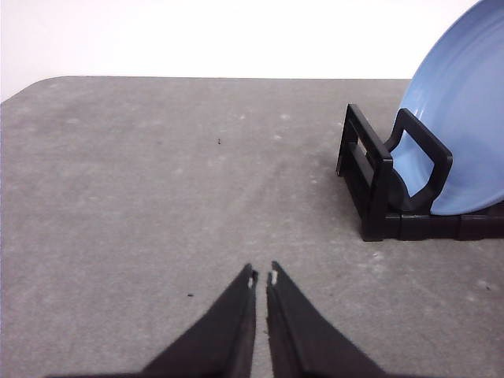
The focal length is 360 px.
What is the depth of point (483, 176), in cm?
29.7
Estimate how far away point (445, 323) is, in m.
0.241
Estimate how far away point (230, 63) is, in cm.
68.6
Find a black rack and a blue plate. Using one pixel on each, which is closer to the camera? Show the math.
Black rack: at (390, 214), depth ≈ 30.7 cm
Blue plate: at (453, 94), depth ≈ 36.9 cm
Comparison: 30.7 < 36.9
Closer to the camera: black rack
